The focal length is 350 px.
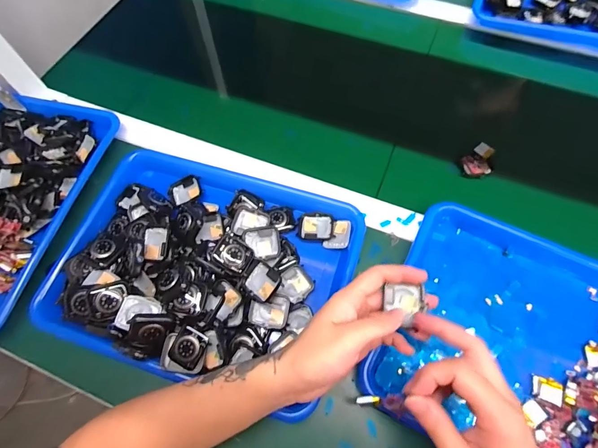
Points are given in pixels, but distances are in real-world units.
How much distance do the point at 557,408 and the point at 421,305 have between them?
18.7cm

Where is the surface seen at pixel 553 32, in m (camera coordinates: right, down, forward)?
(0.414, -0.311, 0.570)

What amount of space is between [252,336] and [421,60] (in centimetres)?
92.2

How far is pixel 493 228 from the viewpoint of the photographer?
16.63 inches

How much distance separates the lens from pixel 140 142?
0.521 m

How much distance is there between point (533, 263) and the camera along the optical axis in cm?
41.0

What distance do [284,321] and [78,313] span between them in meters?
0.216

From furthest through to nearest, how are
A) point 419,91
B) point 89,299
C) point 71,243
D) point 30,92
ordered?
point 419,91 → point 30,92 → point 71,243 → point 89,299

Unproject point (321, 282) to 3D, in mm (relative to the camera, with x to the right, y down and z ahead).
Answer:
(26, 68, 412)

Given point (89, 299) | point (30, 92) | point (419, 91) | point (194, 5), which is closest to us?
point (89, 299)

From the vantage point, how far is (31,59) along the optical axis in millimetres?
1168

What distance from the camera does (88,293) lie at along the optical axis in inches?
14.40

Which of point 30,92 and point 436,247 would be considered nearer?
point 436,247

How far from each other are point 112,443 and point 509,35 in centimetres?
78.5

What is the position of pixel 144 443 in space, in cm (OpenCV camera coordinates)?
(-13.4, 19.0, 30.3)

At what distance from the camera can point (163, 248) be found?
0.398m

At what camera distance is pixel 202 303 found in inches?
14.43

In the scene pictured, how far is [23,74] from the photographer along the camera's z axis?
53.0 cm

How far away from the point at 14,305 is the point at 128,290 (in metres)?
0.140

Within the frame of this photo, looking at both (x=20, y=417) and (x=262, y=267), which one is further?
(x=20, y=417)

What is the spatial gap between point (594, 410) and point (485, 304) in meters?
0.128

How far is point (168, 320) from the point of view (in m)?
0.364

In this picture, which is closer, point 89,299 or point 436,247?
point 89,299
